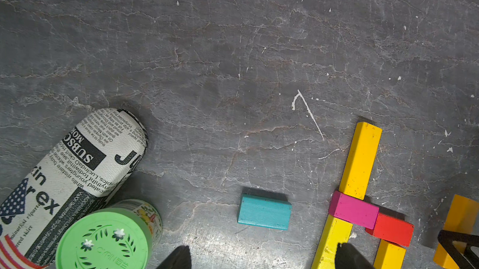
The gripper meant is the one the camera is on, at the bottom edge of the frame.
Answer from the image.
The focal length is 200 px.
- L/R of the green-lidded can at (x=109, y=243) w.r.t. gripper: Left.
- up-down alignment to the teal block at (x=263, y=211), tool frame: Down 8.0 cm.
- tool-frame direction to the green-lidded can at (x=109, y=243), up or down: Down.
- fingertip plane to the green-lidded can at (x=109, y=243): 5.4 cm.
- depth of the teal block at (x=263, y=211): 23.1 cm.
